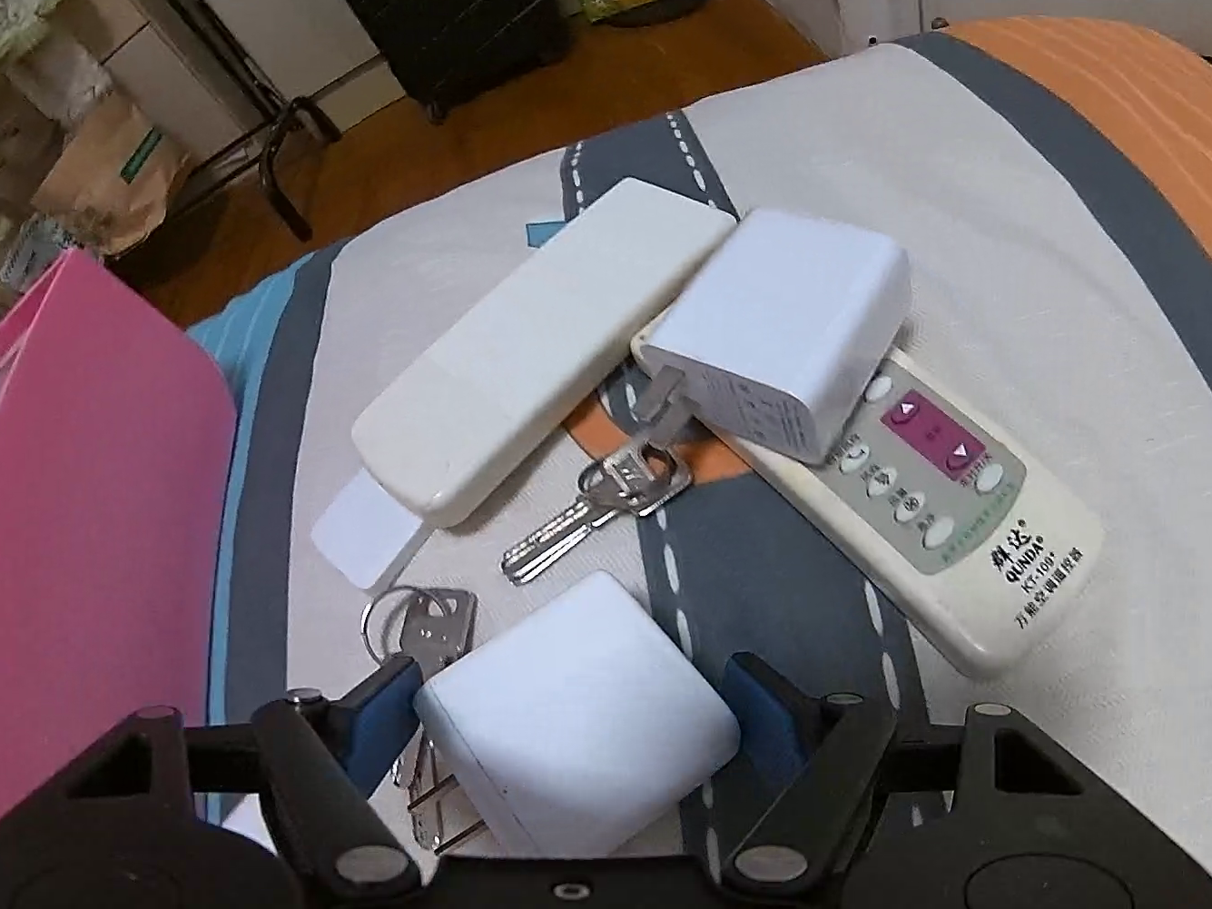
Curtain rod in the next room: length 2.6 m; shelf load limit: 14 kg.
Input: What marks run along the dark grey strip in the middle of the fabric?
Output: White dashed lines
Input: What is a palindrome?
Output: A palindrome is a word or phrase that reads the same forwards and backwards.
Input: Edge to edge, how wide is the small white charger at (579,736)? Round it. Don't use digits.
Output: five centimetres
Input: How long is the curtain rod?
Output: 2.6 m
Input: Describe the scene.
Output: A black gripper holds a white block-shaped item above a patterned fabric surface. Keys, a remote control and other white items lie on the fabric, with a pink item on the left. Behind them are a wooden-looking floor and some dark objects.
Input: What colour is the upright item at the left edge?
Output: It is pink.
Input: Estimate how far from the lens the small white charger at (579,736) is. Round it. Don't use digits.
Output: thirteen centimetres
